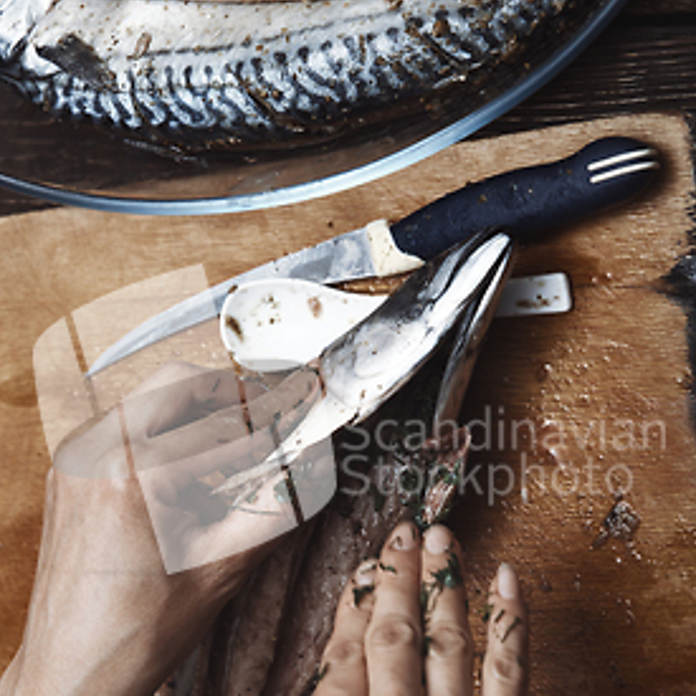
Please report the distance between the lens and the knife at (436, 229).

13.6 inches

